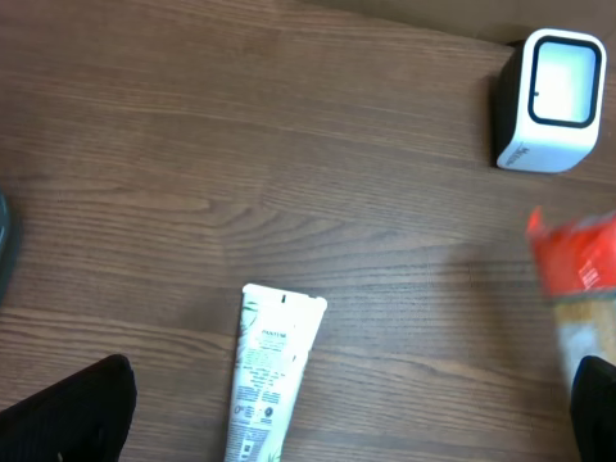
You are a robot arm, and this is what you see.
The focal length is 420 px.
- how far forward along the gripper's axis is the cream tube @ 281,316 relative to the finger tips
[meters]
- Roughly 0.228 meters ahead of the tips.
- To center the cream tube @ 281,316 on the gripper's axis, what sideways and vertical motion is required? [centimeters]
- Go 5.9 centimeters left and 15.7 centimeters down.
